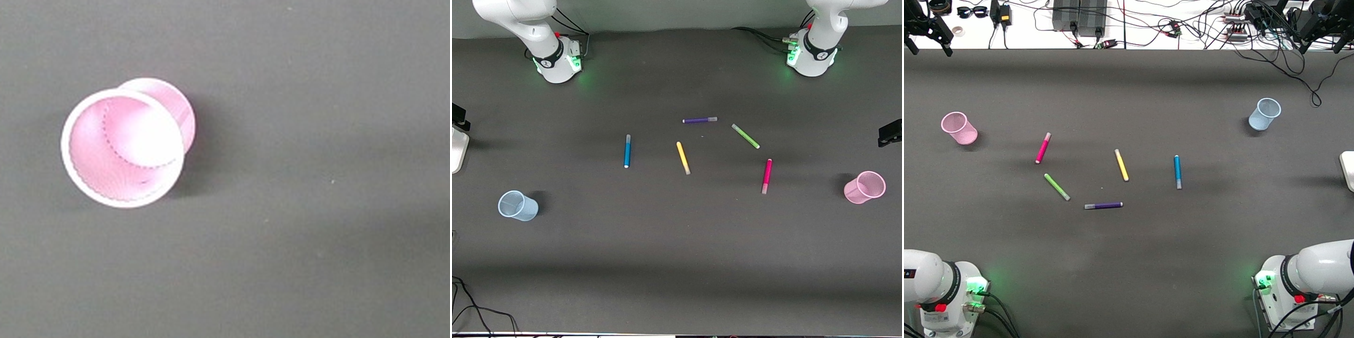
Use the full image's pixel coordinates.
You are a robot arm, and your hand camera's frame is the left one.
Input: Is point (203, 271) in excess of 39 cm from the lens? Reply YES or NO.
Output: YES
Input: Say the depth of point (16, 145). [centimetres]
Output: 57.3
Input: What's the depth of point (420, 147) in this frame? [centimetres]
Output: 54.3
